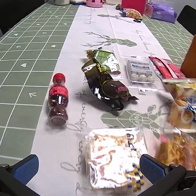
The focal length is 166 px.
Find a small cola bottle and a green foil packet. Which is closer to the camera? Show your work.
Small cola bottle: at (58, 99), depth ≈ 23.0 cm
Green foil packet: at (106, 57), depth ≈ 31.3 cm
Compare the depths: 23.0 < 31.3
Answer: small cola bottle
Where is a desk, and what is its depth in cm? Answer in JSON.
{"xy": [4, 75], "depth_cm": 30.0}
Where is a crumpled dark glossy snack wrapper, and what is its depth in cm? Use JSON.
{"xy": [106, 84], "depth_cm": 25.0}
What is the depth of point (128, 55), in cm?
38.0
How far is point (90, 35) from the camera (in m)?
0.446
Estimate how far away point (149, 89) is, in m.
0.293
